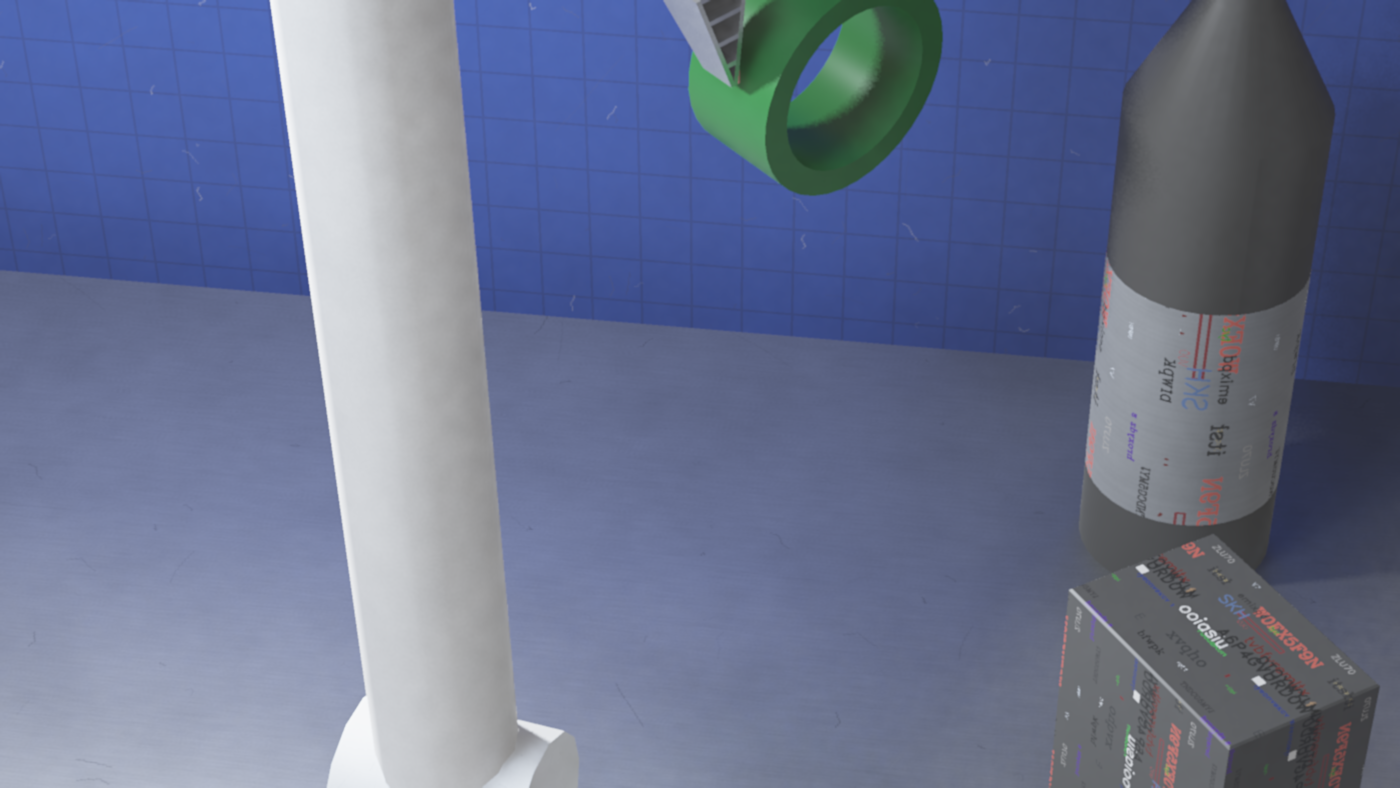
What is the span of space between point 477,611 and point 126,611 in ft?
1.57

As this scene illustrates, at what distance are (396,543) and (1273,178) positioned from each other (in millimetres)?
483

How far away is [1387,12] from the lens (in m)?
1.31

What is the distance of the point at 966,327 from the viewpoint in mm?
1455

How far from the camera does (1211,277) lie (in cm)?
114.5

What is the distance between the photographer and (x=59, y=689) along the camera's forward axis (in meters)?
1.20

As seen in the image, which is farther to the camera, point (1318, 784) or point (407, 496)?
point (1318, 784)

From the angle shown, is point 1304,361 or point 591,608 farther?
point 1304,361

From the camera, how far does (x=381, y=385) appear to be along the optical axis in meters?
0.74

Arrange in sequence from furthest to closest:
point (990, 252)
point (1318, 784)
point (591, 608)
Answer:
point (990, 252) > point (591, 608) > point (1318, 784)

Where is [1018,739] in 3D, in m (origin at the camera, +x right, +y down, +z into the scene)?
(0.137, 0.148, 1.174)

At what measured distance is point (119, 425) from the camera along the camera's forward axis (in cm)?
135.3

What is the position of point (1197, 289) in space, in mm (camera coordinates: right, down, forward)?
(209, -44, 1150)

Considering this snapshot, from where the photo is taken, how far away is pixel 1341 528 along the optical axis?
1.28 m

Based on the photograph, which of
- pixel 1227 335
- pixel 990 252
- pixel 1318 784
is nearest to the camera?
pixel 1318 784

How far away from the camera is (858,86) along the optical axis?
1.18 meters

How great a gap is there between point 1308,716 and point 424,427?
13.71 inches

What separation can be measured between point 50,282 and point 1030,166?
0.52 meters

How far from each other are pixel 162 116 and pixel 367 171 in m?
0.78

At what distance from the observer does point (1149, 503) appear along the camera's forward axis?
1.22m

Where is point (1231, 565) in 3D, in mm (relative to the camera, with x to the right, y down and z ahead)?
(193, 62, 992)

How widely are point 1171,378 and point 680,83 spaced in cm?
33.5

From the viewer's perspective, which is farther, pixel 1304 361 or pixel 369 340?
pixel 1304 361
